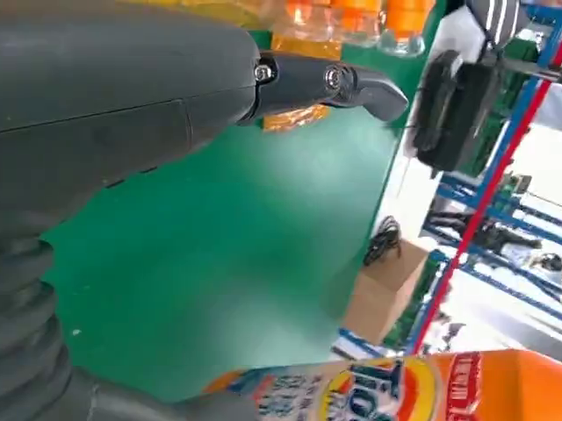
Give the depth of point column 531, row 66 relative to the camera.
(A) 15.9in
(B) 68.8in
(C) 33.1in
B
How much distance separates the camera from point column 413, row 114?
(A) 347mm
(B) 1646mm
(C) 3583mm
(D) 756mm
D
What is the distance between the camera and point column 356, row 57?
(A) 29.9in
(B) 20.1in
B
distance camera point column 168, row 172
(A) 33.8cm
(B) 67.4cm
A
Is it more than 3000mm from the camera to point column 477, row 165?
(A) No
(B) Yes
A
